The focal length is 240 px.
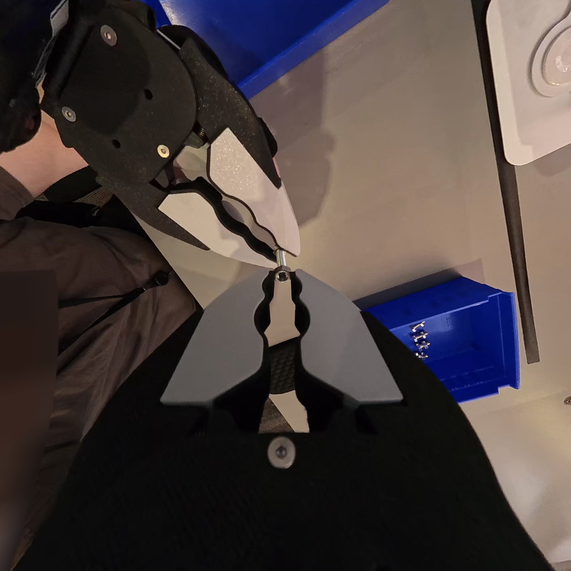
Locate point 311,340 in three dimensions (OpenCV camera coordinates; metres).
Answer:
(0.009, 0.019, 0.083)

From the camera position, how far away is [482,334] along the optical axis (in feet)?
1.55

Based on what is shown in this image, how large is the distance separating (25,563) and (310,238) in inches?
16.86

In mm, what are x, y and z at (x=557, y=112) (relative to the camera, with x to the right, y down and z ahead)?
(393, -250, 346)

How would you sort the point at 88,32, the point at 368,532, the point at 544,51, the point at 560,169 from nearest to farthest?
the point at 368,532, the point at 88,32, the point at 544,51, the point at 560,169

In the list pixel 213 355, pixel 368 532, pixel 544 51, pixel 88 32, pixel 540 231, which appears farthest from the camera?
pixel 540 231

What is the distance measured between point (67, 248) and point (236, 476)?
49.8cm

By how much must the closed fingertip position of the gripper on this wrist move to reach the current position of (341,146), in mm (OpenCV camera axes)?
(89, -212, 231)

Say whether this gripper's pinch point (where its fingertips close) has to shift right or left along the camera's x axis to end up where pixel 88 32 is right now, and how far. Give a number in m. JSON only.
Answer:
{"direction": "left", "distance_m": 0.079}

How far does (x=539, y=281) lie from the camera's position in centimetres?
45.8

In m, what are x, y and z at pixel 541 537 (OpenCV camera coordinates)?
(0.962, 0.946, 0.900)

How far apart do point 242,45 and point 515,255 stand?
1.849 feet

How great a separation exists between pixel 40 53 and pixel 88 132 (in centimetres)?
5.9

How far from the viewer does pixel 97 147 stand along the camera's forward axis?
4.83 inches

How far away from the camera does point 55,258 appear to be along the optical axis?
0.37 meters

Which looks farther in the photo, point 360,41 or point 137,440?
point 360,41

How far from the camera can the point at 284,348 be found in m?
0.52

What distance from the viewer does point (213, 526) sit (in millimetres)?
41

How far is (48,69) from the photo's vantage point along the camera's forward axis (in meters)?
0.10

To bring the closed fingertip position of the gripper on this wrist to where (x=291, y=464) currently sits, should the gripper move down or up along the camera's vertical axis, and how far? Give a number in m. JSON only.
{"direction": "down", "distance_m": 0.043}

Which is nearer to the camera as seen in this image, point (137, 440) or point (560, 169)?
point (137, 440)

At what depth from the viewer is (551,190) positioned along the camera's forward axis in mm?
392

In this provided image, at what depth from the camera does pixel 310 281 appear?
0.12m

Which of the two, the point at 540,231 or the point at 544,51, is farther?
the point at 540,231

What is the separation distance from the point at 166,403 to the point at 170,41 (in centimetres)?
15.4

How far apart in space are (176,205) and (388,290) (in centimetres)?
43.1

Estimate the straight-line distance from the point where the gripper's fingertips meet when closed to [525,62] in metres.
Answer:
0.47
